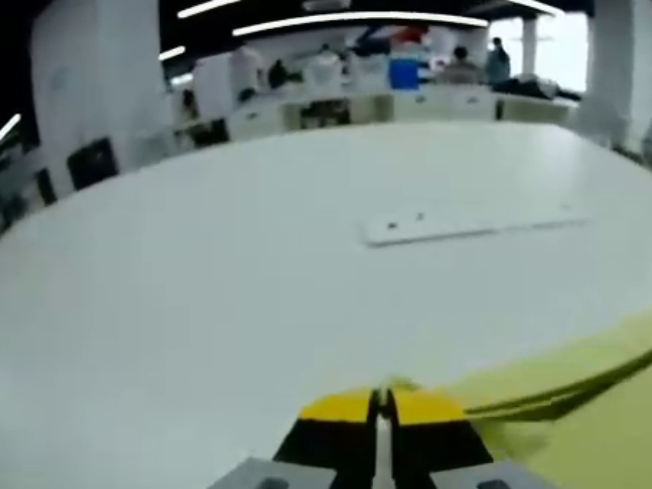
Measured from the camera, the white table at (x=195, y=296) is 9.9 inches away.
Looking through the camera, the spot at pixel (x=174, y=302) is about 9.8 inches away.
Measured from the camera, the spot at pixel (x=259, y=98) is 93.6 inches away.
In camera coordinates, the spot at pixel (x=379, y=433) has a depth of 5.1 inches.
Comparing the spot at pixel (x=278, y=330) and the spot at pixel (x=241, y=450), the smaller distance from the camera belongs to the spot at pixel (x=241, y=450).
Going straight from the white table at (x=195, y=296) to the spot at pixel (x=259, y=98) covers 99.7 inches.
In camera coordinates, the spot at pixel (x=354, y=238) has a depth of 11.6 inches.
